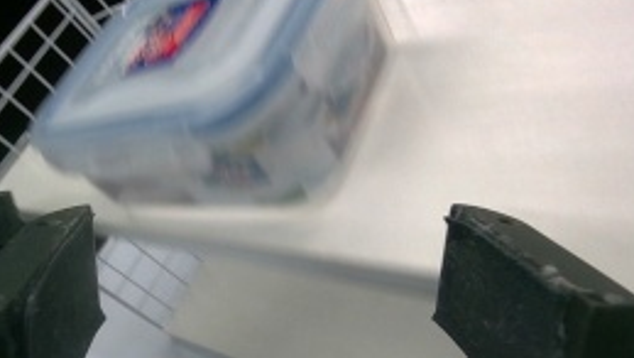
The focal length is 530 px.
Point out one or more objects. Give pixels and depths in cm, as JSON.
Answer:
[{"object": "container", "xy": [221, 77], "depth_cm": 14.4}]

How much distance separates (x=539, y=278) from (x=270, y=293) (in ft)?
1.14

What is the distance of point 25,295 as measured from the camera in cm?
6.7

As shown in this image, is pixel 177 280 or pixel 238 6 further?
pixel 177 280

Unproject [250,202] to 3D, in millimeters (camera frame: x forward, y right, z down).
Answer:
(178, -23, 8)

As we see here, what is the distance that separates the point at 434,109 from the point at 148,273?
16.42 inches

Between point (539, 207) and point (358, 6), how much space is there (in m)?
0.08

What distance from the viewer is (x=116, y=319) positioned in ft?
1.64

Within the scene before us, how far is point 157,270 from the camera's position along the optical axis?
518mm

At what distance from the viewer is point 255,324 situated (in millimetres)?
397

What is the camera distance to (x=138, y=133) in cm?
15.5

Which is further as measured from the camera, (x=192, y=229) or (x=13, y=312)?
(x=192, y=229)

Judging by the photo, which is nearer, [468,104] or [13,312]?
[13,312]

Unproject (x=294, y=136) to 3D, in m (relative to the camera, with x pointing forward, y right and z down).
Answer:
(0.152, -0.007, -0.012)

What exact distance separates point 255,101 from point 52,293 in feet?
0.26

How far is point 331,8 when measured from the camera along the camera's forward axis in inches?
6.37

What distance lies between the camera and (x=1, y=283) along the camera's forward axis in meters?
0.07

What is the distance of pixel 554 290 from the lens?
0.08 metres
